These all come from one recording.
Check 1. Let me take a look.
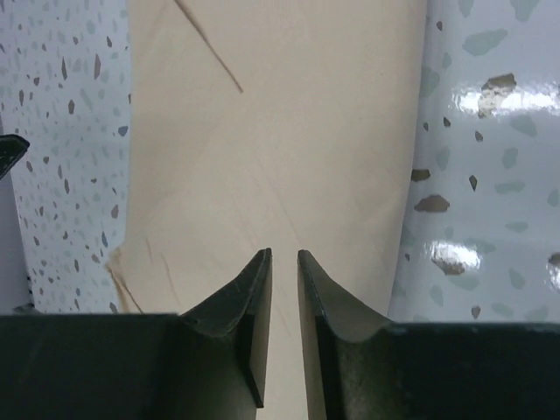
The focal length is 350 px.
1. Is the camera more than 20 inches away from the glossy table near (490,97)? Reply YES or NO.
NO
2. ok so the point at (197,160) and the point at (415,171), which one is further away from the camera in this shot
point at (197,160)
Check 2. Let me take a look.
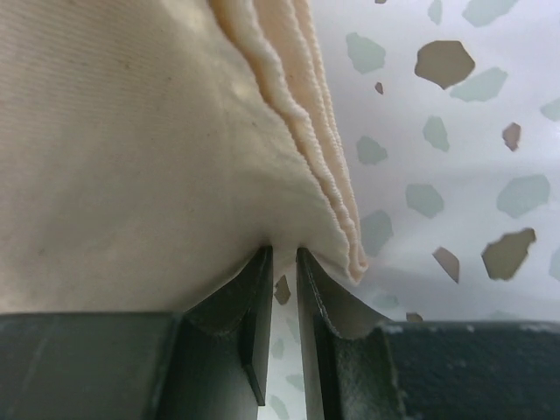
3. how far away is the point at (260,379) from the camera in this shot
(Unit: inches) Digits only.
3.6
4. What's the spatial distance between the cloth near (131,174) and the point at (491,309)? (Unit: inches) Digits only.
5.0
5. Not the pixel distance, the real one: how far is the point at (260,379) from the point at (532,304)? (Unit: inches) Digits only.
3.5
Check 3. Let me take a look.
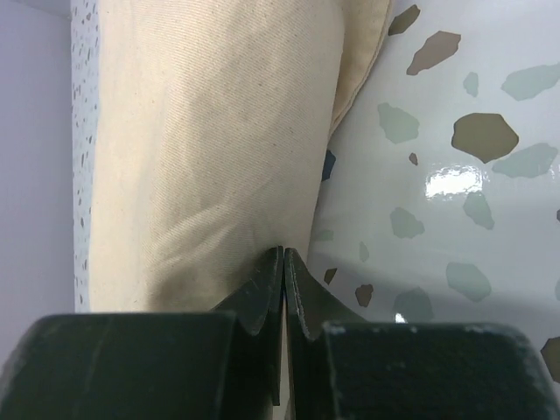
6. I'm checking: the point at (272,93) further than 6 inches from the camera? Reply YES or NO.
NO
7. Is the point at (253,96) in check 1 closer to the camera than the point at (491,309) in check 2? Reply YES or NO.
NO
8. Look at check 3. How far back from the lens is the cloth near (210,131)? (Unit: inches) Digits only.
4.1
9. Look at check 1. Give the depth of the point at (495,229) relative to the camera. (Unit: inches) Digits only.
7.9
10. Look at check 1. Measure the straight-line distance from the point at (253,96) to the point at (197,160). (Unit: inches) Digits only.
3.3
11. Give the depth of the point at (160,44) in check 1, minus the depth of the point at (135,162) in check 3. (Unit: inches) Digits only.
6.8
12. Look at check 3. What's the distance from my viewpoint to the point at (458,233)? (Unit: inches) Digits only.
4.7
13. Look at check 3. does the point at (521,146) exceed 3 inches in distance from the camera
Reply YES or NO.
YES
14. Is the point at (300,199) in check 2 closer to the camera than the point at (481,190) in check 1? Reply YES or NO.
YES
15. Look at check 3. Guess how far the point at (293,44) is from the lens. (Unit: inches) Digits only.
4.1
